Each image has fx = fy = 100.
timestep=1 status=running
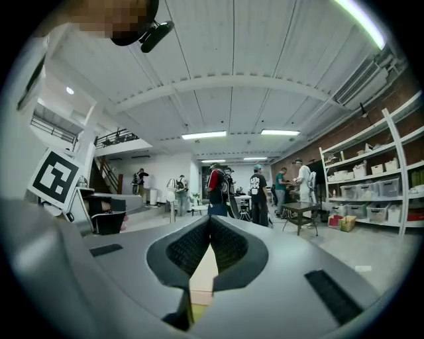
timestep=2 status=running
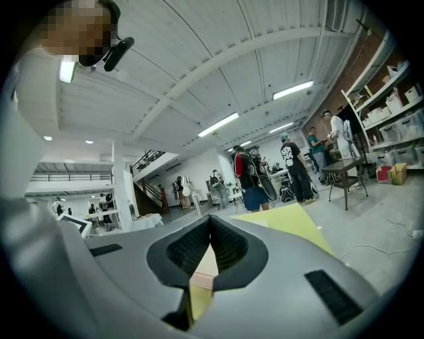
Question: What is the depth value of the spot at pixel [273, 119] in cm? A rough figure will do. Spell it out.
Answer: Three hundred seventy-four centimetres

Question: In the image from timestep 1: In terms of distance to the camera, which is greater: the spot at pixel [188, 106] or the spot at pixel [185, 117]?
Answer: The spot at pixel [185, 117]

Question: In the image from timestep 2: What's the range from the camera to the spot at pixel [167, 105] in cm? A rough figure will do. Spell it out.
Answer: One hundred sixty-six centimetres

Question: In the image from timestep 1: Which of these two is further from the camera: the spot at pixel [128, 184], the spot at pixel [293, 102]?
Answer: The spot at pixel [128, 184]

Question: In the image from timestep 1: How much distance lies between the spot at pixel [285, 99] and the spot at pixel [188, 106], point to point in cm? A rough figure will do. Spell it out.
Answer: Two hundred twenty-four centimetres

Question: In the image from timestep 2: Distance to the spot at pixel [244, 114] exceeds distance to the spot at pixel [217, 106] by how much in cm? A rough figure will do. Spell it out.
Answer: Sixty-one centimetres

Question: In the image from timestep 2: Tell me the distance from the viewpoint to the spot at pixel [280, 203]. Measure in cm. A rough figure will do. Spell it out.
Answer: Two hundred thirty-five centimetres

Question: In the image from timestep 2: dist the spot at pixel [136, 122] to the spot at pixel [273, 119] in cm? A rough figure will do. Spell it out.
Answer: Four hundred ninety-seven centimetres

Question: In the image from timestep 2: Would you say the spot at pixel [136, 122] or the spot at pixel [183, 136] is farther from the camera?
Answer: The spot at pixel [183, 136]

